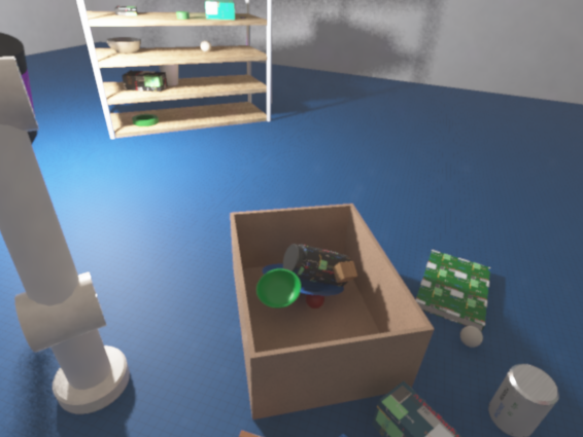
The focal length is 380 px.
Q: distance from camera to the ball at pixel x=471, y=336?
A: 76.4 centimetres
Q: How far apart, point to point, are the ball at pixel x=471, y=336 and the block at pixel x=345, y=271?
A: 29.1 centimetres
Q: Guess how far the block at pixel x=345, y=271 is from the lens.
A: 78.5 centimetres
Q: distance from camera to the jar at pixel x=313, y=263?
A: 79.8 centimetres
Q: Is it pixel x=581, y=119 or the book at pixel x=454, y=289 that's closer to the camera?
A: the book at pixel x=454, y=289
